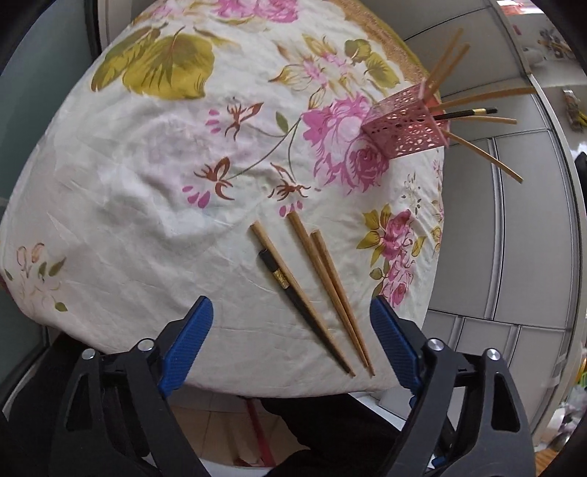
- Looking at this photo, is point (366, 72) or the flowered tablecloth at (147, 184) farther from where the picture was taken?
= point (366, 72)
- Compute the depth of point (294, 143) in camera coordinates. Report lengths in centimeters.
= 21.6
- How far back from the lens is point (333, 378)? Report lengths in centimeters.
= 24.0
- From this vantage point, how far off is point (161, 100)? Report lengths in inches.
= 5.6
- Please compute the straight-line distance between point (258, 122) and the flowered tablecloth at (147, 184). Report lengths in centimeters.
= 11.7
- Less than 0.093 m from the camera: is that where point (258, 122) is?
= Nope
